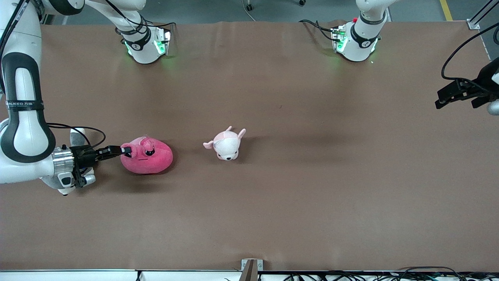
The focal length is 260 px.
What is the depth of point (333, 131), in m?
1.144
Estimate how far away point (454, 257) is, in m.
0.957
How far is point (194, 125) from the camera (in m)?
1.168
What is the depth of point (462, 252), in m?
0.964
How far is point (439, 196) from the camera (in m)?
1.043
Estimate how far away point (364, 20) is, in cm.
108.2
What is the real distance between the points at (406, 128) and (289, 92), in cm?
54.7
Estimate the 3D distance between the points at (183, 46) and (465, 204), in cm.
144.6
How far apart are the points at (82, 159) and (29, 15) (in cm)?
39.7
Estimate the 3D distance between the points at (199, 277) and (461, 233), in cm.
101.0
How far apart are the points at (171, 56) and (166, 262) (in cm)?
95.1
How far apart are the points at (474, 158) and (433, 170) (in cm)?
18.9
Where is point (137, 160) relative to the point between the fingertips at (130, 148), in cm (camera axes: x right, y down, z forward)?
1.2, 4.3, 3.4
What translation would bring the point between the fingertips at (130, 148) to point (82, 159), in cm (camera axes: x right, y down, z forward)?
-8.0, 2.9, -14.4
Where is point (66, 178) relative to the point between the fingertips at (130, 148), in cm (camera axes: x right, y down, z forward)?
-12.5, 8.6, -14.6
